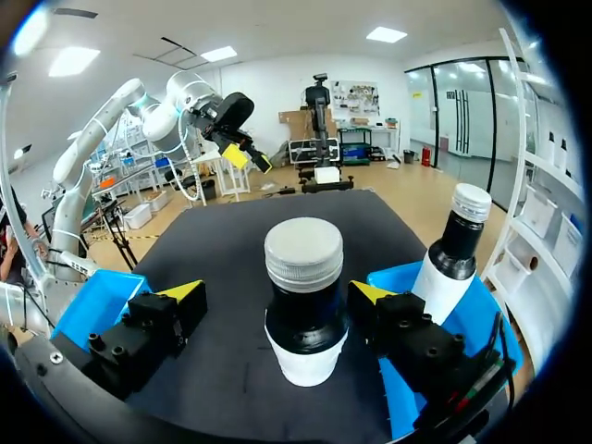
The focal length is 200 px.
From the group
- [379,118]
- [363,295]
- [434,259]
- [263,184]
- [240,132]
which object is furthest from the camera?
[379,118]

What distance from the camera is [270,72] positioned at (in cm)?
331.2

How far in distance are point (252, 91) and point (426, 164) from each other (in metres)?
4.056

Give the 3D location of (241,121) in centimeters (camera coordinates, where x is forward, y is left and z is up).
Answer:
(36.8, 9.0, 19.8)

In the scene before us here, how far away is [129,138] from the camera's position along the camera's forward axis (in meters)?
3.348

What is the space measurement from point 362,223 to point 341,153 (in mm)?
3596

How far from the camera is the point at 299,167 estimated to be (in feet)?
11.546

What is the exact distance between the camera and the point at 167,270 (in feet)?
1.216

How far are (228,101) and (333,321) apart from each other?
1.257ft

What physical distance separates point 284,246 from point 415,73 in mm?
5115

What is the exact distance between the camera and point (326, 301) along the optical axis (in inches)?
3.81

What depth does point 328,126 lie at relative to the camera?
10.510ft

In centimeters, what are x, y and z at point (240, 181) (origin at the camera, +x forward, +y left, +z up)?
(293.5, 68.1, 53.7)

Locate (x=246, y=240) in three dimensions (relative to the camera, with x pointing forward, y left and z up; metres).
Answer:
(0.457, 0.092, -0.056)

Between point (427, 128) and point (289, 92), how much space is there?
3117 mm

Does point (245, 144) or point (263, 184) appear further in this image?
point (263, 184)

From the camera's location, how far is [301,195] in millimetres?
648

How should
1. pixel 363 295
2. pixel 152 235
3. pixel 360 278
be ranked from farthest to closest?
pixel 152 235 → pixel 360 278 → pixel 363 295

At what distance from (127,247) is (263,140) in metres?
3.535

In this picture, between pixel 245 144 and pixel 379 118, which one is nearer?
pixel 245 144

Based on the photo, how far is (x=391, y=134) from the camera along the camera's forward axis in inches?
150.51

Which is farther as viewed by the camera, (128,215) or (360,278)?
(128,215)

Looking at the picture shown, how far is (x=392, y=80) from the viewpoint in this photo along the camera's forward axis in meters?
3.213
